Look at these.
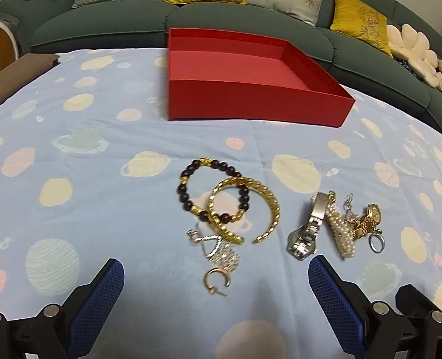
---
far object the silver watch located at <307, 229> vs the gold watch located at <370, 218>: the gold watch
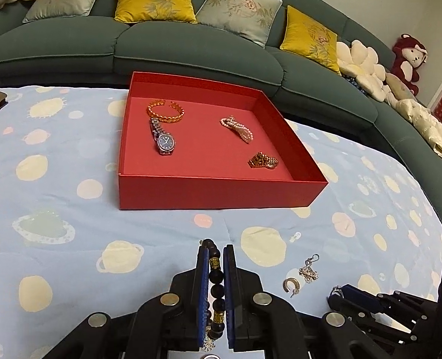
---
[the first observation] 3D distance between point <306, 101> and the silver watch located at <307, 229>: 16.5 cm
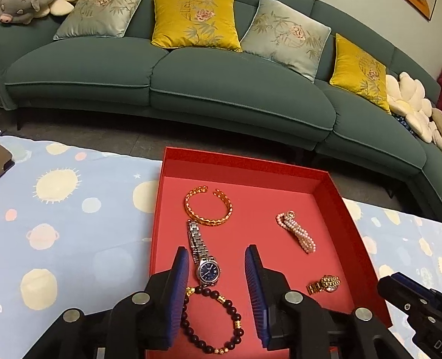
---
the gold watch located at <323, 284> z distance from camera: 22.7 cm
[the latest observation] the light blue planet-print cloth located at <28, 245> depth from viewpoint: 18.4 cm
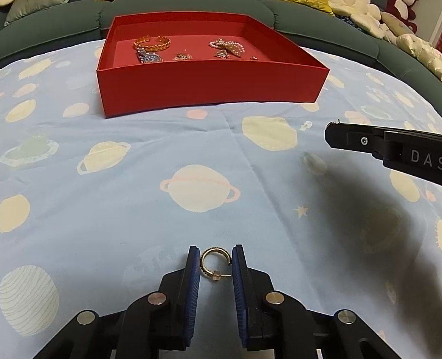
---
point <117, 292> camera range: 10.8 cm
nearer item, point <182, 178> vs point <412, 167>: point <412, 167>
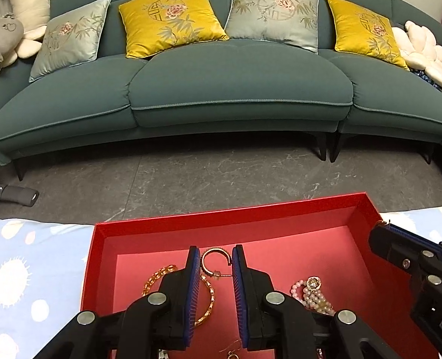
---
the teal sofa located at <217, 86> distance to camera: 61.9 cm
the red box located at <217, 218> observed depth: 17.9 cm
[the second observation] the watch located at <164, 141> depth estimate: 28.8 cm
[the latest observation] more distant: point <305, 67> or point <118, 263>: point <305, 67>
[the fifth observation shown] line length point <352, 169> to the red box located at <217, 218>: 87.9 cm
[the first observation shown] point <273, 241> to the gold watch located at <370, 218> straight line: 11.1 cm
